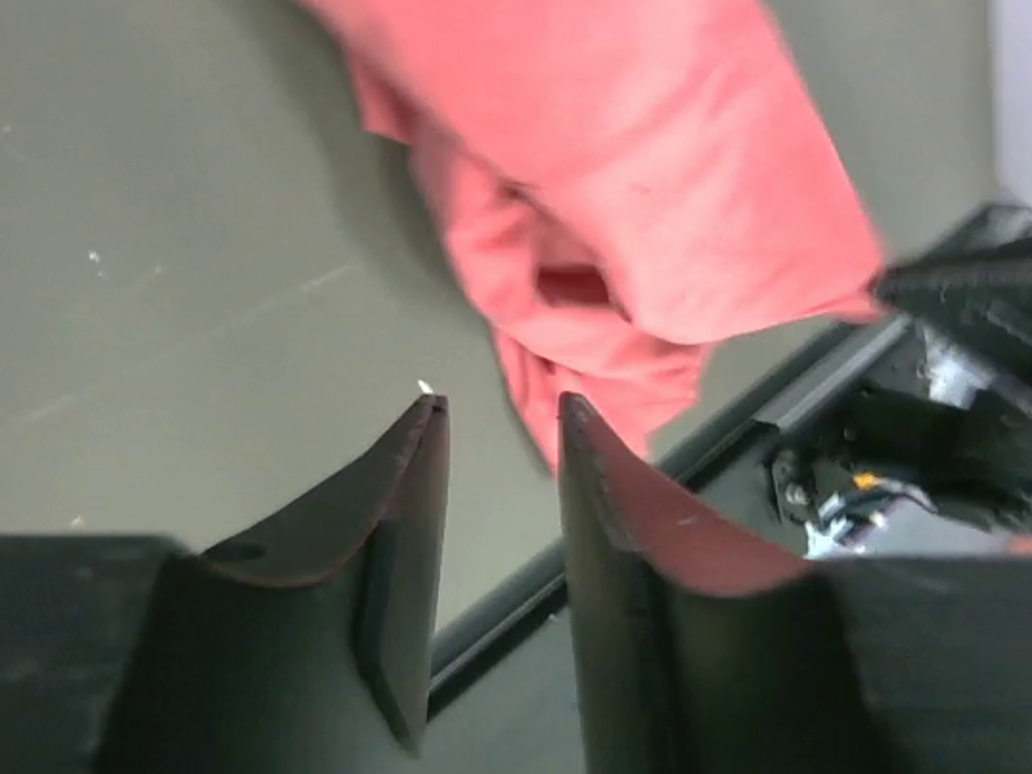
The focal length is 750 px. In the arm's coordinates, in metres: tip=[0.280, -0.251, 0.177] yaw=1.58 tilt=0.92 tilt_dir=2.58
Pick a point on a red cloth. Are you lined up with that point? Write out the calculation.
Red cloth: pixel (548, 22)
Going straight down, the gripper lands at: (255, 319)
Offset right in the image ≈ 0.075 m
Offset up in the image ≈ 0.099 m
Image right, in the arm's axes = (cos(yaw), sin(yaw)) = (cos(1.58), sin(1.58)) = (-0.009, 1.000)
Image up, in the arm's axes = (-sin(yaw), cos(yaw)) = (-1.000, -0.009)
Move = offset right · image right + offset up · image up = 0.075 · (-0.009, 1.000) + 0.099 · (-1.000, -0.009) = (-0.100, 0.074) m
Goal = tip + move = (0.280, -0.251) + (-0.100, 0.074) = (0.180, -0.177) m
Length of the move = √((-0.100)² + 0.074²) = 0.124 m
Lined up (within 0.02 m)? 0.124 ≥ 0.02, so no
